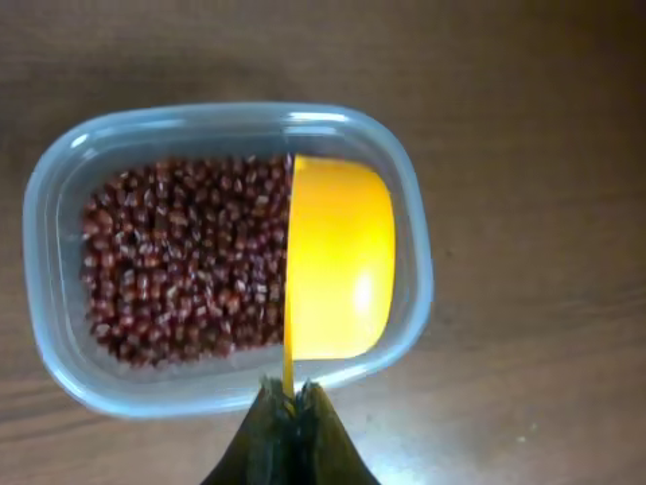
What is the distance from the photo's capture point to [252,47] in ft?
0.86

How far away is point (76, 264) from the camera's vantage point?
171mm

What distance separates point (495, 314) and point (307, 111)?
193 millimetres

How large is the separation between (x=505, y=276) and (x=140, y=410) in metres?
0.24

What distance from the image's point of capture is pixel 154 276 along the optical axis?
18.3cm

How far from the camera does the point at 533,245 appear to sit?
31.2cm

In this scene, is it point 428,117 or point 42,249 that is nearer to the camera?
point 42,249

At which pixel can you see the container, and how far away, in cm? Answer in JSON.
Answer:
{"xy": [47, 229], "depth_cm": 15.0}

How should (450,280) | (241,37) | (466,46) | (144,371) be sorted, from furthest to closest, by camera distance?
1. (466,46)
2. (450,280)
3. (241,37)
4. (144,371)

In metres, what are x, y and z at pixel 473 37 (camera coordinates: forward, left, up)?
(0.318, -0.107, 0.147)

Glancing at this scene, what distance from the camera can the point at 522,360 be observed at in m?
0.30

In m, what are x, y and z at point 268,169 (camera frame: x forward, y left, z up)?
(0.206, 0.026, 0.035)

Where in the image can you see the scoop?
(341, 256)

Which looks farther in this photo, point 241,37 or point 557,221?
point 557,221

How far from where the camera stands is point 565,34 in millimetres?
349

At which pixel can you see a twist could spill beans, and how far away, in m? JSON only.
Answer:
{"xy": [187, 256], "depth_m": 0.190}

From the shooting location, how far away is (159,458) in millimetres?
219

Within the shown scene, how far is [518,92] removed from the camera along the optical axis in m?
0.33

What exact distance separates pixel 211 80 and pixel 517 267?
0.23m

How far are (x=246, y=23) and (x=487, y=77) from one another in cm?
17.4
